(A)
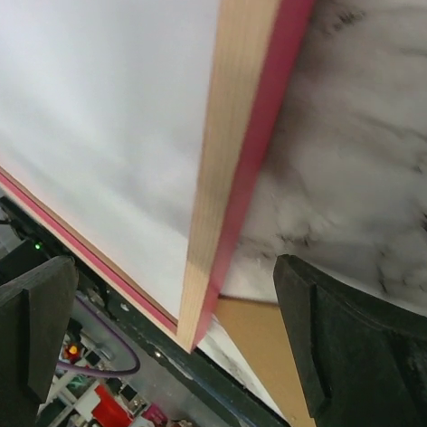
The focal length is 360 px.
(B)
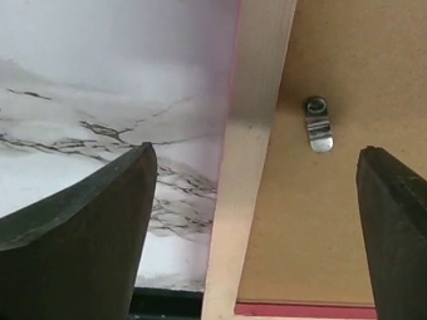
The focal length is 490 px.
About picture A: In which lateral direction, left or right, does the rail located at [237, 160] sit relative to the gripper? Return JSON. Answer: {"answer": "right"}
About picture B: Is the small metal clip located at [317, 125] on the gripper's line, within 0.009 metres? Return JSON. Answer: {"answer": false}
